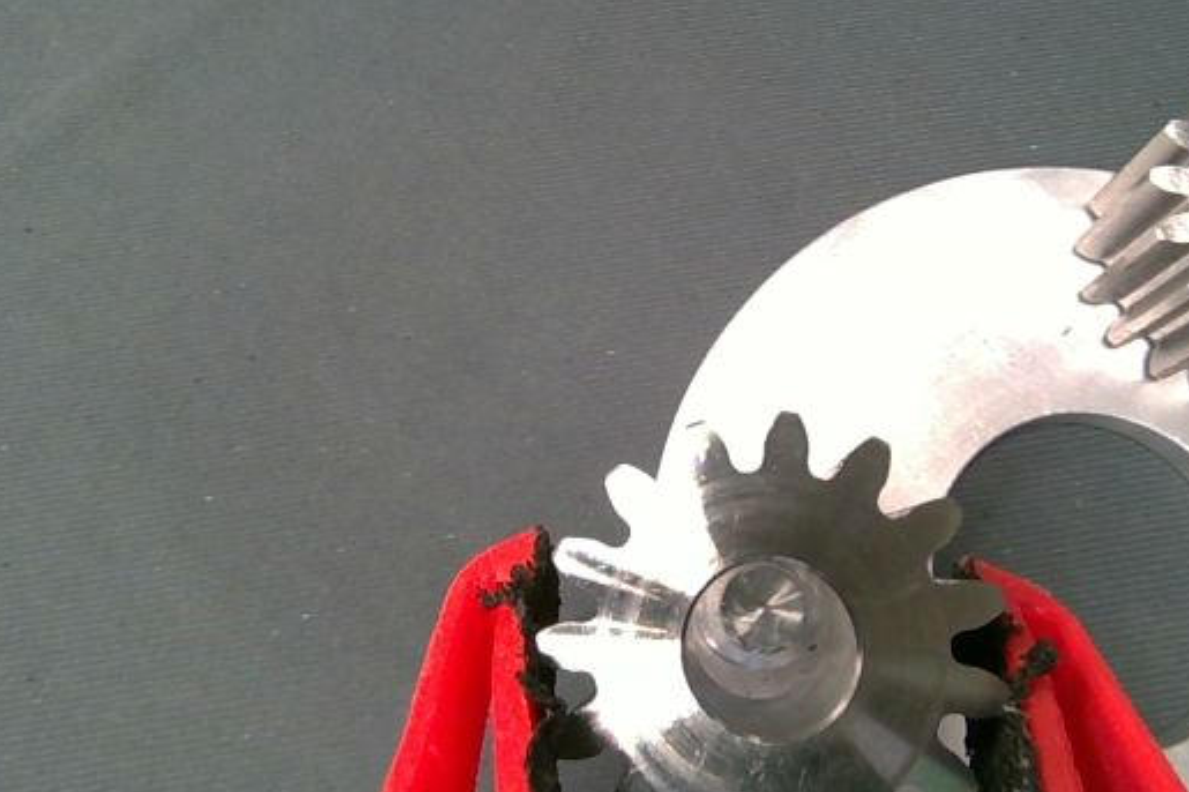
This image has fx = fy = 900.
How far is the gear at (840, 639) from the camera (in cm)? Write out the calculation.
Physical span ≈ 3.6 cm
Edge pixels: (596, 731), (988, 585)
Span in pixels = √((988 − 596)² + (731 − 585)²) = 418 px
Distance = focal length × physical span / span in pixels = 900 × 3.6 / 418 = 7.8 cm
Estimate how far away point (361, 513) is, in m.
0.144
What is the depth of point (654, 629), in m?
0.076
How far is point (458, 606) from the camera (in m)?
0.083
